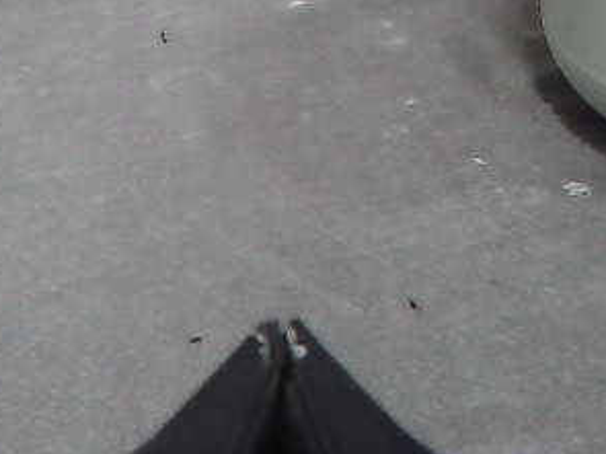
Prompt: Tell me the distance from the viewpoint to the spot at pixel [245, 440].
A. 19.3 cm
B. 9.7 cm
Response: B

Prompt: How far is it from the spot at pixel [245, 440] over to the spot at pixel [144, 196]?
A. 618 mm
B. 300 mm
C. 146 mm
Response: B

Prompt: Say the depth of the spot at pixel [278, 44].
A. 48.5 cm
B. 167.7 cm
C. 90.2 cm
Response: A

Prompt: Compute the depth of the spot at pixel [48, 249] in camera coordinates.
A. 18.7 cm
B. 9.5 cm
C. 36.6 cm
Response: C

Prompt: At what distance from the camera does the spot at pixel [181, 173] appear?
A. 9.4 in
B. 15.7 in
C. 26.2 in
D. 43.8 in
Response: B

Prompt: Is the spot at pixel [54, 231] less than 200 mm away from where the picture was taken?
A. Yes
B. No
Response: B

